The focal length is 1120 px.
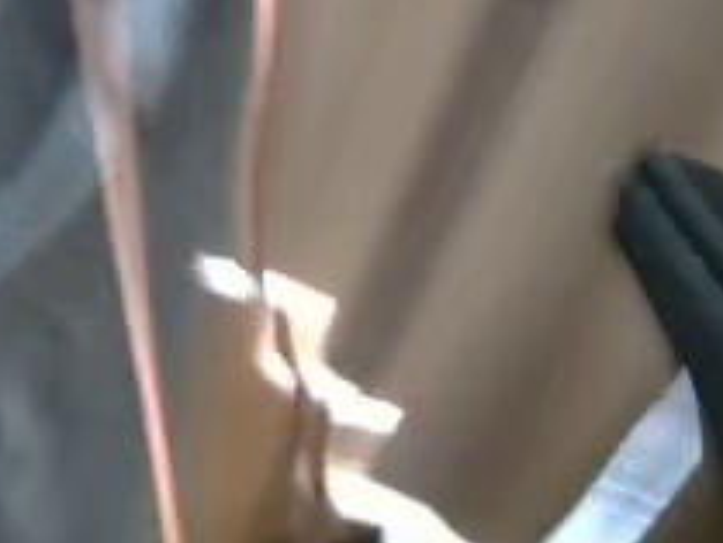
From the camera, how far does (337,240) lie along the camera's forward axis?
1.304 metres

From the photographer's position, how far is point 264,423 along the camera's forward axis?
4.332ft

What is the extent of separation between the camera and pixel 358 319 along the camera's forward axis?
1296 mm

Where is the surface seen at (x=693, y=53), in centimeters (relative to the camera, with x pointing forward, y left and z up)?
(84.8, -23.0, 15.6)

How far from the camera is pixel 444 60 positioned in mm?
1078

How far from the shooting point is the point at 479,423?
114.4 centimetres

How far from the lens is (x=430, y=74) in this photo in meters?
1.100

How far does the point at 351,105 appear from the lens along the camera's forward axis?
1.213m

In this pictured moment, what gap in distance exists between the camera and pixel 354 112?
3.979 feet

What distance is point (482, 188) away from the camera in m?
1.070

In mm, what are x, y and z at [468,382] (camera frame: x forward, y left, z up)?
(1147, -100, -108)

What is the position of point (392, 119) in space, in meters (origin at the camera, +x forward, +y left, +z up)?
(1.170, -0.028, 0.156)
